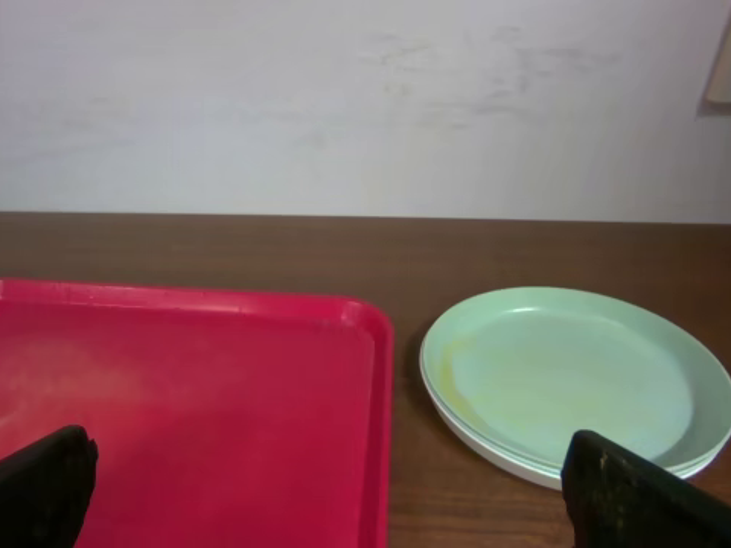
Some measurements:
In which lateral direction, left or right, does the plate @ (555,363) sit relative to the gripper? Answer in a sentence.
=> With the gripper as reference, the plate @ (555,363) sits to the right.
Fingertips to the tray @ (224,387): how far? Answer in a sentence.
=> The Euclidean distance from the gripper fingertips to the tray @ (224,387) is 27.5 centimetres.
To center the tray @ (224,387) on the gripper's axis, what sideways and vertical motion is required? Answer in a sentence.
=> Aligning the claw with the tray @ (224,387) in gripper coordinates takes 7.4 centimetres to the left and 15.2 centimetres down.
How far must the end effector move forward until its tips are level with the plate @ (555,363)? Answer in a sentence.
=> Moving straight along its axis, the tool tip reaches the level of the plate @ (555,363) after 22.8 centimetres.
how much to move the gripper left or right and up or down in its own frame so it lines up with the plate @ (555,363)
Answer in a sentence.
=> In the gripper's frame, pointing the fingers straight at the plate @ (555,363) calls for a shift of 16.5 centimetres to the right and 13.8 centimetres down.
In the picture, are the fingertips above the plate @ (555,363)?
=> No.
